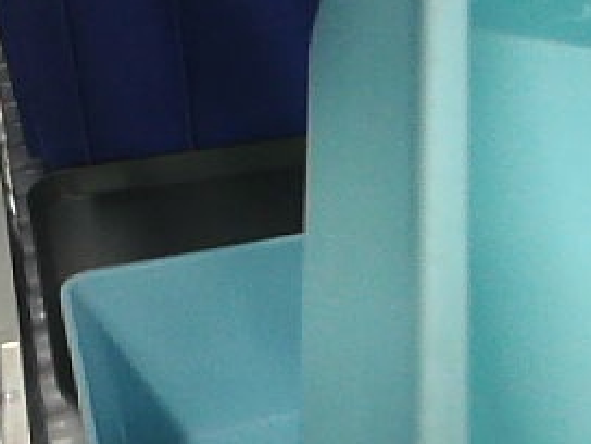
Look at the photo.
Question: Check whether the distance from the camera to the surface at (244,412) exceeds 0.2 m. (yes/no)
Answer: yes

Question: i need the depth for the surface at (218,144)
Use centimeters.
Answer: 71.5 cm

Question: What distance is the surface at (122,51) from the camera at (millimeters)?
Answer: 667 mm

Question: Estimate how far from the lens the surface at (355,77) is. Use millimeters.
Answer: 179 mm

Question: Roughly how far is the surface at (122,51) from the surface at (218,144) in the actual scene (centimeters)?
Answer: 8.8 cm

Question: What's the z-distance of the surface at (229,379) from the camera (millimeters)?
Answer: 505 mm

